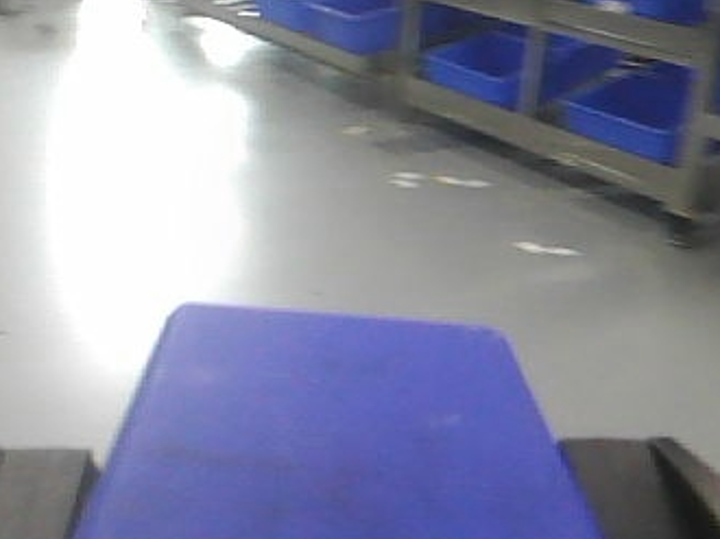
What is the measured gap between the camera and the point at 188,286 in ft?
8.703

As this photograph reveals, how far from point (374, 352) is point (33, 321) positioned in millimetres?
2404

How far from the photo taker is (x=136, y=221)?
293.2 centimetres

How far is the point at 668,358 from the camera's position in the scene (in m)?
2.401

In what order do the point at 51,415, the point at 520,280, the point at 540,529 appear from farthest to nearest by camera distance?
1. the point at 520,280
2. the point at 51,415
3. the point at 540,529

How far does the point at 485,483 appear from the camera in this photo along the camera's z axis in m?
0.093

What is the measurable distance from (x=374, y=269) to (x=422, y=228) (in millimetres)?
306

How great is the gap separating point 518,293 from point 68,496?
2545mm

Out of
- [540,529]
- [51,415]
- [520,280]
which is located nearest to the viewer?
[540,529]

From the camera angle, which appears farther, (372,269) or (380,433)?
(372,269)

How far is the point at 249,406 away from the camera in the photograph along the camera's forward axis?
101 millimetres

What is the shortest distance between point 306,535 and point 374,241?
2839 mm

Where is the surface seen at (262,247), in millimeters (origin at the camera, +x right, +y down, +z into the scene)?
(-262, -59, 2861)

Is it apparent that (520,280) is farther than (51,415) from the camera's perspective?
Yes

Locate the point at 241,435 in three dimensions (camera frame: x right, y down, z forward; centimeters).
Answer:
(-1.1, 1.5, 9.6)

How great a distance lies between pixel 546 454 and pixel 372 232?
287.9cm

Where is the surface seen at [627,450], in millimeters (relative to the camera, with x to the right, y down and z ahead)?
(27, 18, 112)

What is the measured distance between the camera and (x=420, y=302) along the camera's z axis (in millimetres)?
2608

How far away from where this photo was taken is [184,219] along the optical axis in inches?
117.25

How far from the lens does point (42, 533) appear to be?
9.6 centimetres

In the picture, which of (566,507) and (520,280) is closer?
(566,507)

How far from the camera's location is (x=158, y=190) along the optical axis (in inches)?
124.29

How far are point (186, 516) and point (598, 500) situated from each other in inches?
1.60
